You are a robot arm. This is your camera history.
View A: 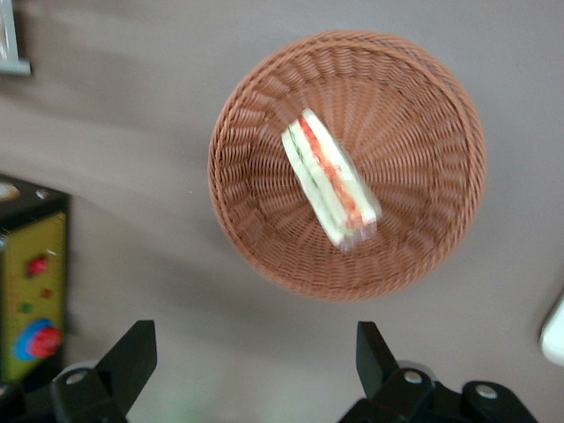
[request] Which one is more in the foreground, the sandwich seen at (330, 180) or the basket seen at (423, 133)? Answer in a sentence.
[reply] Comparing the sandwich seen at (330, 180) with the basket seen at (423, 133), the nearer to the camera is the sandwich.
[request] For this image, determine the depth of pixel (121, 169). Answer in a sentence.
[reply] The scene depth at pixel (121, 169) is 45.4 centimetres.
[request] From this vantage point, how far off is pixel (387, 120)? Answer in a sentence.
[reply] In camera coordinates, pixel (387, 120) has a depth of 38.0 centimetres.
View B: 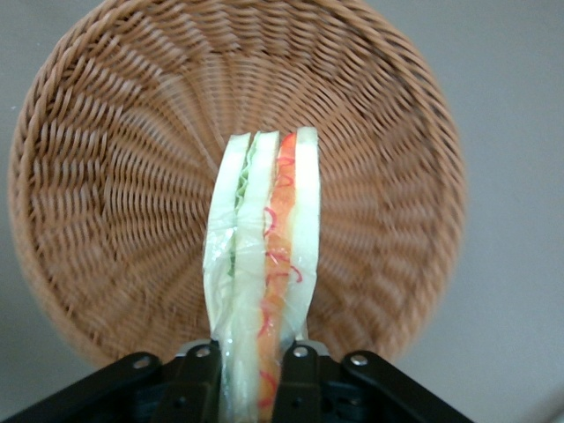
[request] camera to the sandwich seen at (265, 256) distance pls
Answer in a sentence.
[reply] The sandwich seen at (265, 256) sits 13.6 centimetres from the camera.
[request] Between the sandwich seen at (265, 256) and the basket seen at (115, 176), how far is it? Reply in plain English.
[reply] Straight-line distance, the basket seen at (115, 176) to the sandwich seen at (265, 256): 17.9 centimetres.
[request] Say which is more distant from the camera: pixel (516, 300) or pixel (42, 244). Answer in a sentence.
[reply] Checking pixel (516, 300) against pixel (42, 244), the farther from the camera turns out to be pixel (516, 300).
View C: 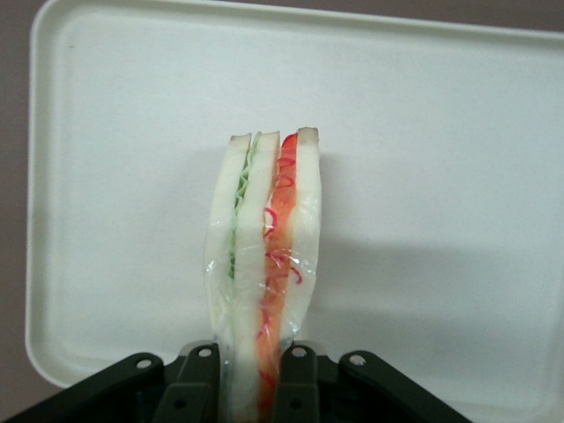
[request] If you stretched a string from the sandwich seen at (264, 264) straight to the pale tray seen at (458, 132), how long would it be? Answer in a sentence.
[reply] The 3D distance between the sandwich seen at (264, 264) and the pale tray seen at (458, 132) comes to 17.4 centimetres.
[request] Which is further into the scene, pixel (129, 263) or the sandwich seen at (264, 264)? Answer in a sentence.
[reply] Measured from the camera, the farther of pixel (129, 263) and the sandwich seen at (264, 264) is pixel (129, 263).
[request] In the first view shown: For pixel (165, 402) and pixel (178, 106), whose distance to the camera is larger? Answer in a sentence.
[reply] In terms of distance to the camera, between pixel (165, 402) and pixel (178, 106) the larger belongs to pixel (165, 402).
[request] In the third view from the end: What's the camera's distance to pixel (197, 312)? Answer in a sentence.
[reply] Seen from the camera, pixel (197, 312) lies at a depth of 51.0 centimetres.
